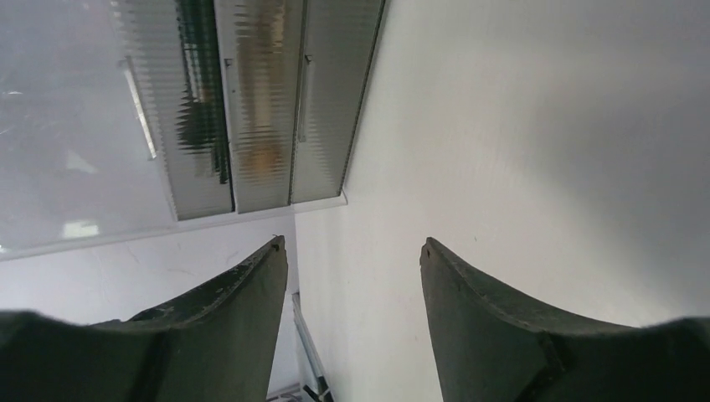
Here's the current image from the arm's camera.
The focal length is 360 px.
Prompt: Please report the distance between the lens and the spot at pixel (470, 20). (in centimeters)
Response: 16.7 cm

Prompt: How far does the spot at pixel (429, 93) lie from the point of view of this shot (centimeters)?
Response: 20.8 cm

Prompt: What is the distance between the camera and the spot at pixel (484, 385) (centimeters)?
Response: 7.7 cm

